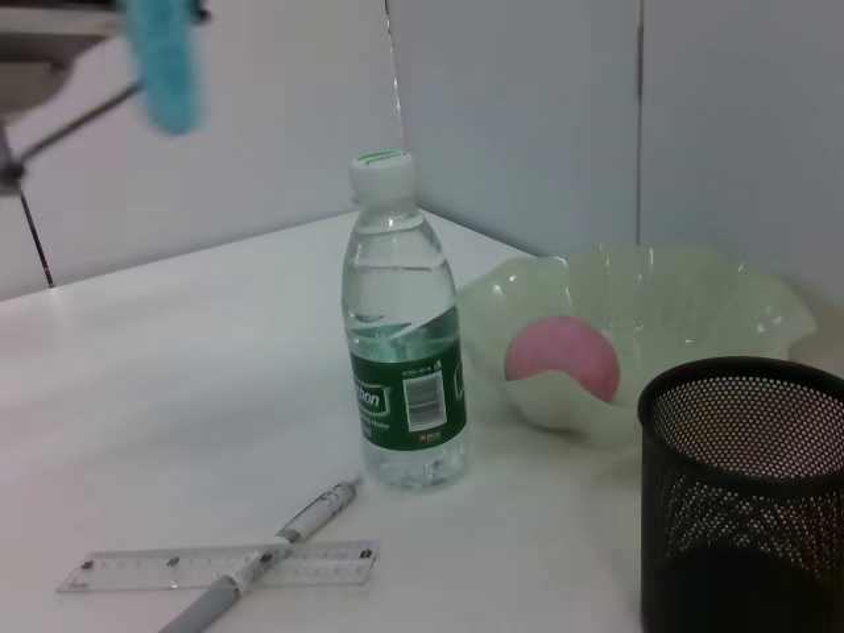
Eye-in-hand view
<question>the bottle, width</question>
<answer>5.7 cm.</answer>
<question>How big is the bottle along its longest side?</question>
<answer>18.2 cm.</answer>
<question>In terms of distance to the camera, which is greater: the green fruit plate or the pink peach?</question>
<answer>The green fruit plate.</answer>
